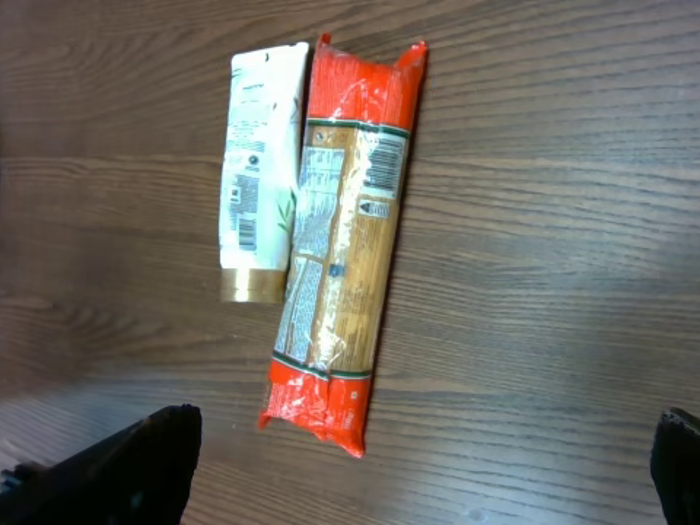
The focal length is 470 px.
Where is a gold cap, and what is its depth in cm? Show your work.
Pixel: (254, 286)
Endpoints: (222, 284), (283, 287)
Size in the image = √((283 − 222)² + (287 − 284)²) = 61 px
Physical size ≈ 4.7 cm
Depth = focal length × physical size ÷ size in the image = 470 × 4.7 ÷ 61 = 36.2 cm
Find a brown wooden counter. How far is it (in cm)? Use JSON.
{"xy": [659, 219], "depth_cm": 29.3}
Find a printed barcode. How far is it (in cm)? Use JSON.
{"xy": [382, 165], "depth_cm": 33.4}
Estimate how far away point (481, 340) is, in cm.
33.9
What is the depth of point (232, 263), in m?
0.357
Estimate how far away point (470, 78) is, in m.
0.338
